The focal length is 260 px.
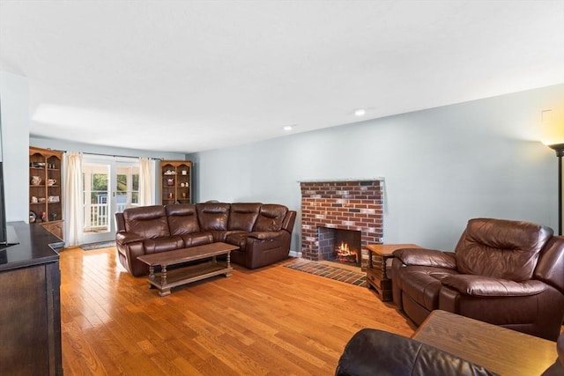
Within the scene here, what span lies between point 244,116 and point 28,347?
10.1 ft

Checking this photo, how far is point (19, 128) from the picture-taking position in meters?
2.25

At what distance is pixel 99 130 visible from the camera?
447 centimetres

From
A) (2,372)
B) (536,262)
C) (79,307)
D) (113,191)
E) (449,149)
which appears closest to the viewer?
(2,372)

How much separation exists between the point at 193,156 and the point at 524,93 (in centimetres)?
685

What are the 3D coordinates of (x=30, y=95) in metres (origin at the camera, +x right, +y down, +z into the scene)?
(-2.65, -0.97, 2.77)

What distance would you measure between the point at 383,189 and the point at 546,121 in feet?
5.82

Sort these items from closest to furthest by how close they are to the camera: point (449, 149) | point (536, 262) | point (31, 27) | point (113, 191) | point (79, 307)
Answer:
point (31, 27)
point (536, 262)
point (79, 307)
point (449, 149)
point (113, 191)

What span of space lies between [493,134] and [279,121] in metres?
2.62

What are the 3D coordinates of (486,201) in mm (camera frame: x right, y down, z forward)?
(2306, 149, 2975)

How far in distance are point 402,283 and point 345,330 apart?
0.70 m

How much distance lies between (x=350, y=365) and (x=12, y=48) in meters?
2.81

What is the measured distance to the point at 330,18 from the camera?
156 cm

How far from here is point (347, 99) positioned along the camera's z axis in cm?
298

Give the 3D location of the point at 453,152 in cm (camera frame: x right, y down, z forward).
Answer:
(208, -43, 319)

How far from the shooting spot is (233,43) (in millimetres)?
1824

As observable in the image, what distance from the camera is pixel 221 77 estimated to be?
2406 millimetres

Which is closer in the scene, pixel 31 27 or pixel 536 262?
pixel 31 27

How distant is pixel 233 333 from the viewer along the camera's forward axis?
224 centimetres

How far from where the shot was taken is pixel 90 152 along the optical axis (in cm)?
580

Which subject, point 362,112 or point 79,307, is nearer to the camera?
point 79,307

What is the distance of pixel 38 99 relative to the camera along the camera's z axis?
2.94 metres

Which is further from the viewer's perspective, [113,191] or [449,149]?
[113,191]
